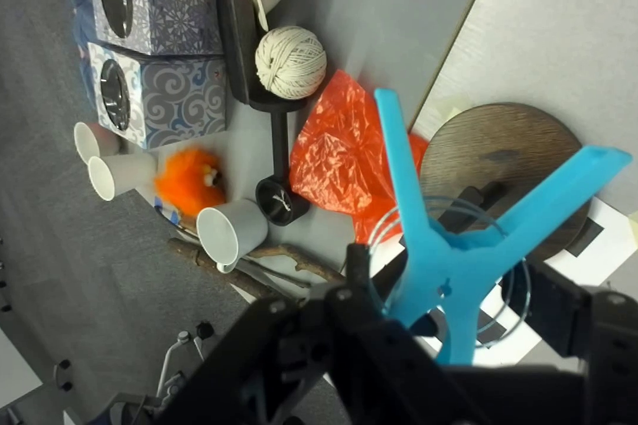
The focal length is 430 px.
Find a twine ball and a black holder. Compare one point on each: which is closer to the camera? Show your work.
Twine ball: pixel (290, 62), depth ≈ 47.9 cm
Black holder: pixel (279, 142), depth ≈ 55.8 cm
Depths: 47.9 < 55.8
Closer to the camera: twine ball
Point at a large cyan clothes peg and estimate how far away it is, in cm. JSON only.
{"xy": [456, 265], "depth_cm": 15.5}
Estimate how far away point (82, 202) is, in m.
2.946
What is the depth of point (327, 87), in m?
0.493
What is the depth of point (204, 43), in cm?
55.2
